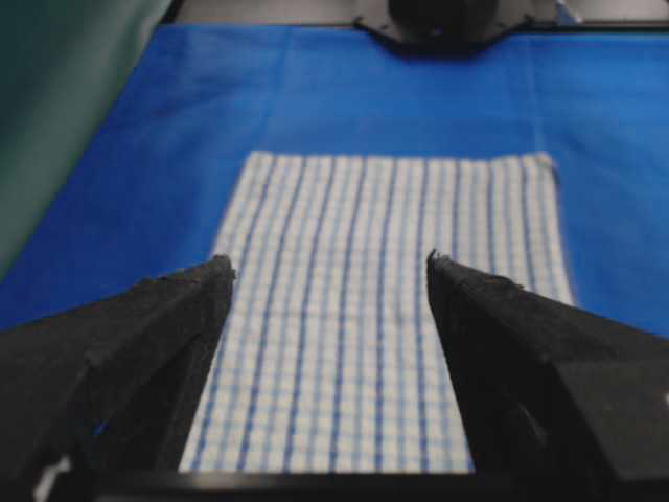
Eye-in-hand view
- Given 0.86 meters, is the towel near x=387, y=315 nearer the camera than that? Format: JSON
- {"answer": true}
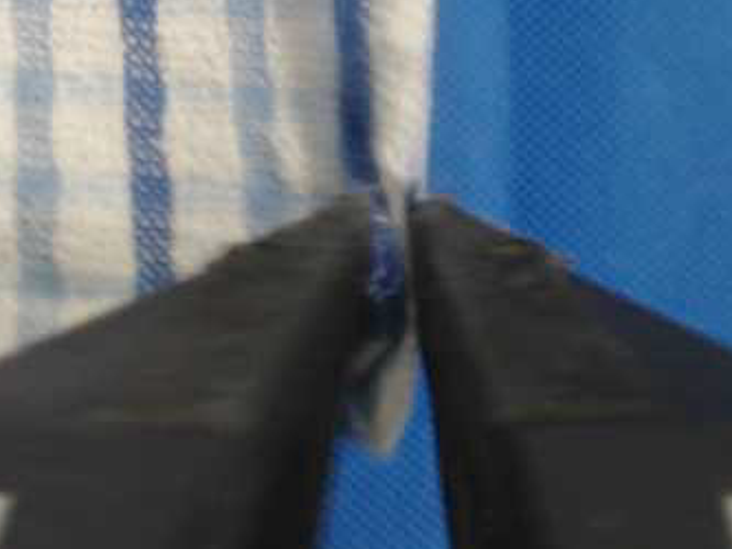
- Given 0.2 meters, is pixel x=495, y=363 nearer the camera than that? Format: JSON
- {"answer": true}
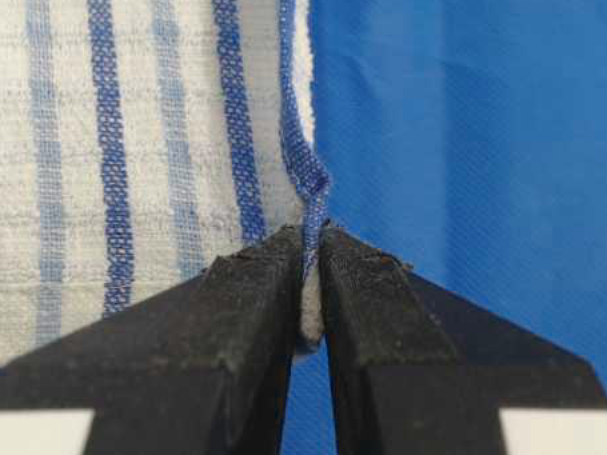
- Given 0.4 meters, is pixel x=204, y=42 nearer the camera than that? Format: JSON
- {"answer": true}
